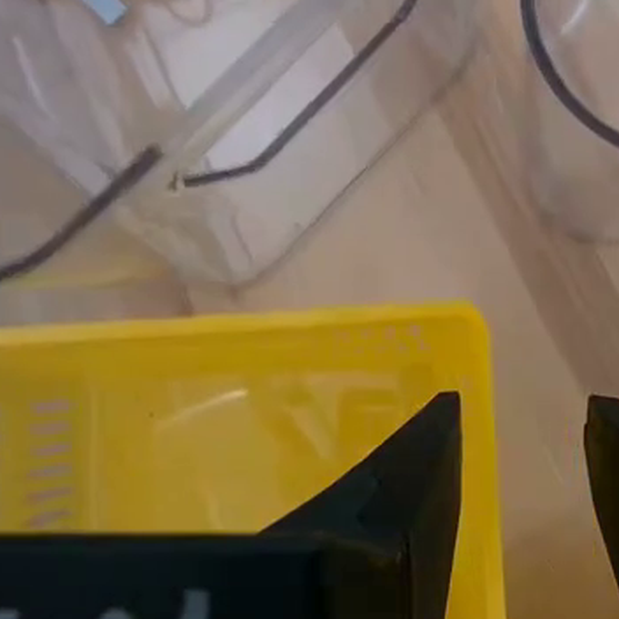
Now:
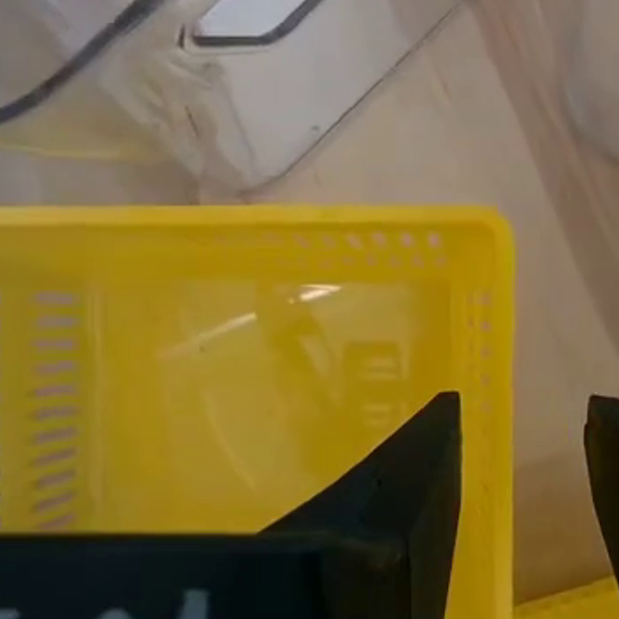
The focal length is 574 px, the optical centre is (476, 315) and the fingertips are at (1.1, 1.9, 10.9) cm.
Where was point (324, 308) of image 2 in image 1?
[314, 380]
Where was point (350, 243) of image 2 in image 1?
[338, 338]
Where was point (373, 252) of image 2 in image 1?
[359, 343]
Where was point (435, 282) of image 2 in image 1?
[418, 366]
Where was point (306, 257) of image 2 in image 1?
[298, 351]
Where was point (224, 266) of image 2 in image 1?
[218, 366]
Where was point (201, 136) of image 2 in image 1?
[195, 249]
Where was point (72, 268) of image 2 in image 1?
[73, 374]
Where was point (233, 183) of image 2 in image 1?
[223, 281]
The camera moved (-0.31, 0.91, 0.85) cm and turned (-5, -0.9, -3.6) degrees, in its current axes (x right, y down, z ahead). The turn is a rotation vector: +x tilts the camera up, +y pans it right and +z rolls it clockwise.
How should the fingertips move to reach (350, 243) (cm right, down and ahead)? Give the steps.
In image 1: (338, 338)
Lens distortion: small
Without the rotation = (338, 338) rotated by (5, 0.9, 3.6) degrees = (348, 280)
Parallax in y = 280 − 243 = 37 px
Pixels from centre = 280 − 315 = -35 px
Depth = (focal length × move down − pixels from centre × move ahead) / parallax = (574 × 0.91 − (-35) × 0.85) / 37 = (522.34 − (-29.75)) / 37 = 552.09 / 37 = 14.9 cm
Right of the camera = (x − centre x) × depth / focal length = (350 − 476) × 14.9 / 574 = -3.3 cm
Down from the camera = (y − centre y) × depth / focal length = (243 − 315) × 14.9 / 574 = -1.9 cm
From the fingertips = (right, down, depth) − fingertips = (-3.3, -1.9, 14.9) − (1.1, 1.9, 10.9) = (-4.4, -3.8, 4.0) cm
Between the fingers? no
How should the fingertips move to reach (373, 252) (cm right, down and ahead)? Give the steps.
In image 1: (359, 343)
Lens distortion: small
Without the rotation = (359, 343) rotated by (5, 0.9, 3.6) degrees = (368, 286)
Parallax in y = 286 − 252 = 34 px
Pixels from centre = 286 − 315 = -29 px
Depth = (focal length × move down − pixels from centre × move ahead) / parallax = (574 × 0.91 − (-29) × 0.85) / 34 = (522.34 − (-24.65)) / 34 = 546.99 / 34 = 16.1 cm
Right of the camera = (x − centre x) × depth / focal length = (373 − 476) × 16.1 / 574 = -2.9 cm
Down from the camera = (y − centre y) × depth / focal length = (252 − 315) × 16.1 / 574 = -1.8 cm
From the fingertips = (right, down, depth) − fingertips = (-2.9, -1.8, 16.1) − (1.1, 1.9, 10.9) = (-4.0, -3.7, 5.2) cm
Between the fingers? no
